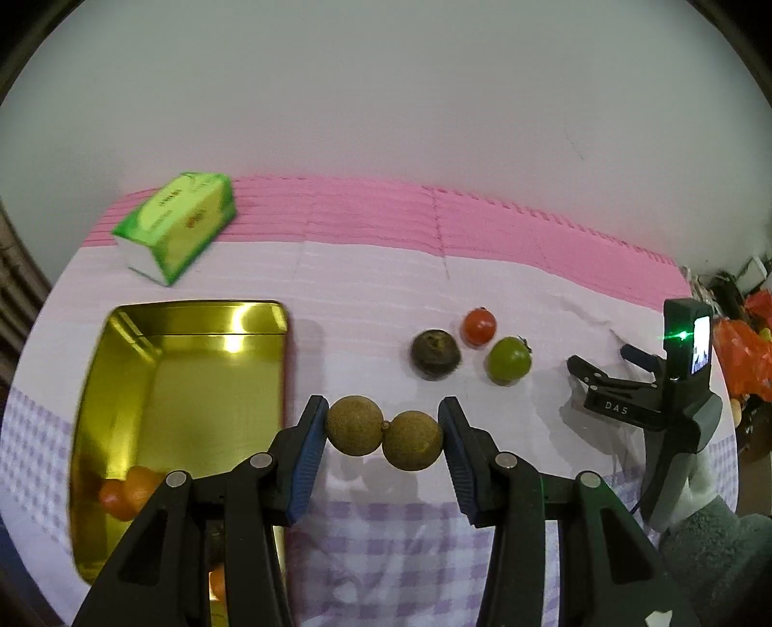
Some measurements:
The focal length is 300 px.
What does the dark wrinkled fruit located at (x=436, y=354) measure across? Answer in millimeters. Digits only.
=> 39
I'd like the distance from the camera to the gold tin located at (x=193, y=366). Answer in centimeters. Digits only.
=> 21.4
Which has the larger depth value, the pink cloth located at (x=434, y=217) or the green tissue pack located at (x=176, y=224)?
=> pink cloth
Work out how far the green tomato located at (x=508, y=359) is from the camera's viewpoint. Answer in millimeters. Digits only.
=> 230
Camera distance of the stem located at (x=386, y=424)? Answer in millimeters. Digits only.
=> 108
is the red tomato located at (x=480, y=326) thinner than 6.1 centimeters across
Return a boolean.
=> True
